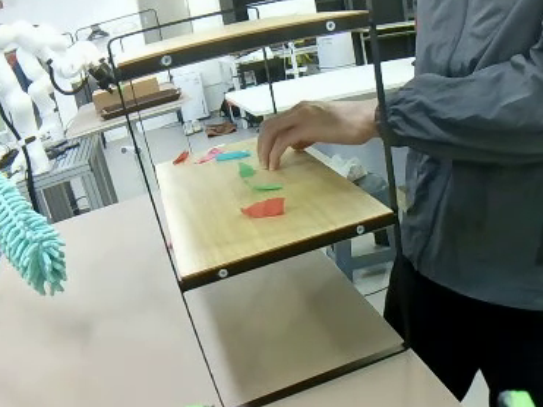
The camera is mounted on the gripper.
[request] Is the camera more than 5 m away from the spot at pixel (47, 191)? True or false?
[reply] False
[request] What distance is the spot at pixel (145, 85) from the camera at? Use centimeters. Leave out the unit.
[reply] 267.1
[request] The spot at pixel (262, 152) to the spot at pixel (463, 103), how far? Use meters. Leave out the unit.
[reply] 0.263
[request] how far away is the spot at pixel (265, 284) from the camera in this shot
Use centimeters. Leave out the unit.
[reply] 72.2
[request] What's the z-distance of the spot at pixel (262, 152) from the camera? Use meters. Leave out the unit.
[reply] 0.653
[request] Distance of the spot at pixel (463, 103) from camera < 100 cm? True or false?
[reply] True
